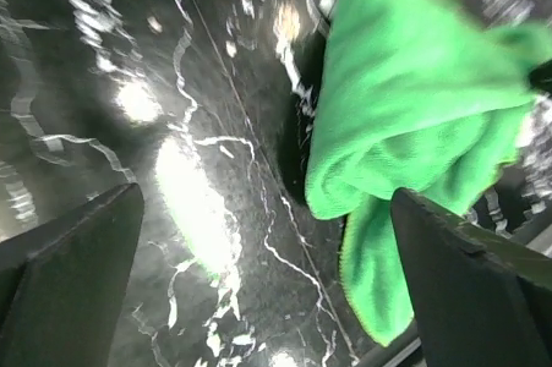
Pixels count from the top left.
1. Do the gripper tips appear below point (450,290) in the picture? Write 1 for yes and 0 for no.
0
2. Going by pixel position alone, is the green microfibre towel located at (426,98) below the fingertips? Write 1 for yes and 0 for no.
0
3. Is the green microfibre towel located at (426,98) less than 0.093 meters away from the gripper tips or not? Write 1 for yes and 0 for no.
0
